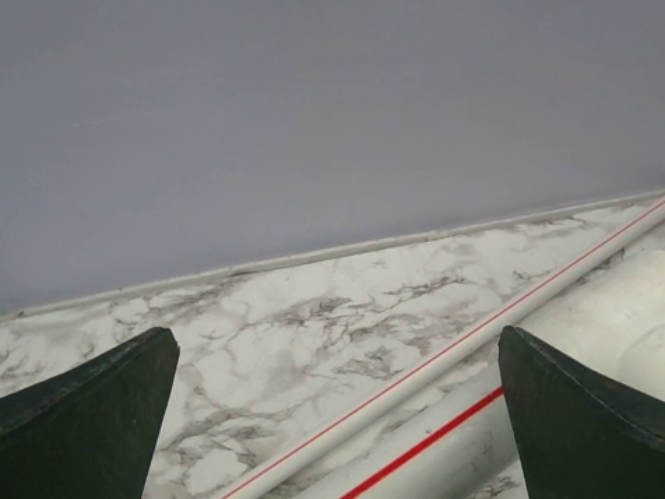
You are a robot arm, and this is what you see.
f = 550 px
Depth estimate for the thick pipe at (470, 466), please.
0.132 m.
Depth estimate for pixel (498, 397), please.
0.138 m.
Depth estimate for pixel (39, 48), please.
0.492 m.
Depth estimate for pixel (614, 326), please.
0.146 m.
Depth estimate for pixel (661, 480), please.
0.066 m.
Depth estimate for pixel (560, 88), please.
0.599 m.
